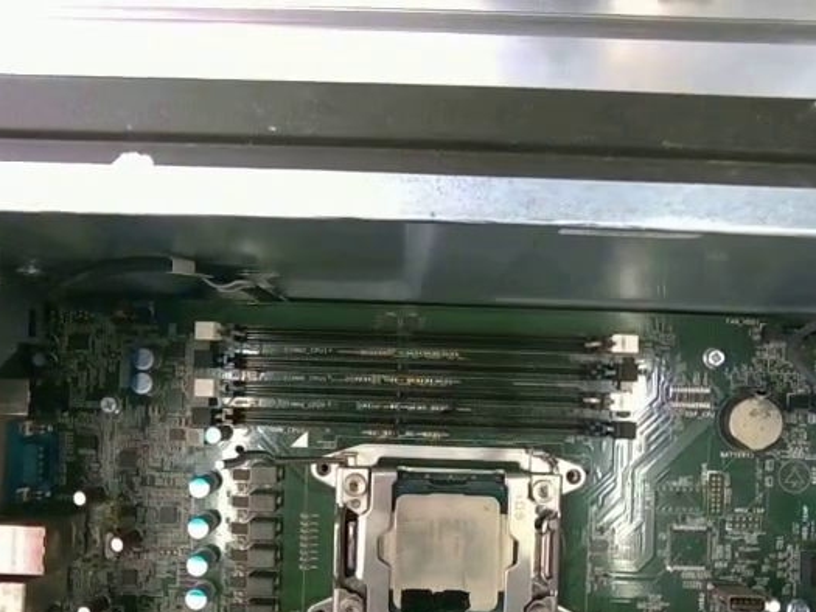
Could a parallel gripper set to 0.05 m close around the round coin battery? Yes.
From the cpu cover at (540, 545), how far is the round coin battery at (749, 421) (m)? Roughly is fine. Roughly 0.09 m in a straight line.
